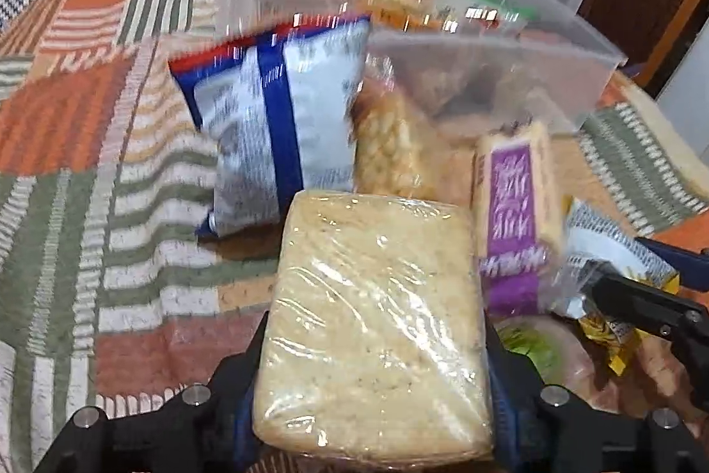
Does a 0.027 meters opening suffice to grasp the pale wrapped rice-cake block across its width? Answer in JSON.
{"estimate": false}
